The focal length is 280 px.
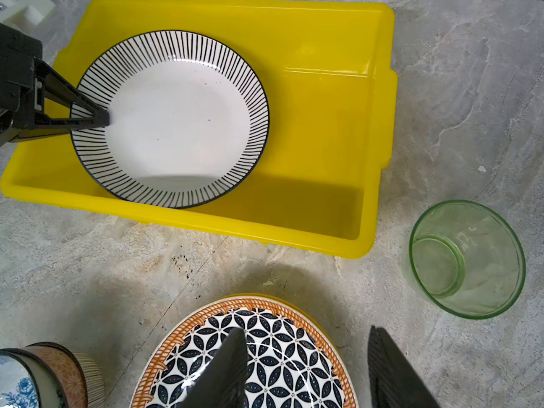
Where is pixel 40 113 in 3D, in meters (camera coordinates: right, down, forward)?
(-0.201, -0.076, 0.272)

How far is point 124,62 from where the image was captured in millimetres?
344

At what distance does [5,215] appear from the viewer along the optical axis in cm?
42.9

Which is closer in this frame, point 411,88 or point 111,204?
point 111,204

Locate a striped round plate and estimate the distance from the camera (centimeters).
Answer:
(184,121), 36.1 centimeters

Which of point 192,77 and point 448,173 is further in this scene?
point 192,77

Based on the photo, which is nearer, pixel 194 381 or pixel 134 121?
pixel 194 381

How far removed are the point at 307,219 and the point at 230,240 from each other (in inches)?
3.72

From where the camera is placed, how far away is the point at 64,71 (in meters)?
0.338

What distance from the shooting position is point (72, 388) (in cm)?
27.0

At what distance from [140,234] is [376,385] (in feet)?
1.135

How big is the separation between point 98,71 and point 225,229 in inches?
9.39

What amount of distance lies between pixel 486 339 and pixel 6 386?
0.443 meters

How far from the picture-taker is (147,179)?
0.345 metres

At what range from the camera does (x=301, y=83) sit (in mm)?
373

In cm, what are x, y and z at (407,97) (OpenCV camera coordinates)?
(17.6, -12.9, 33.9)

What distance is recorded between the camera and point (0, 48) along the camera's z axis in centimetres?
23.5

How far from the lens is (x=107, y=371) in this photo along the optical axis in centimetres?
34.2
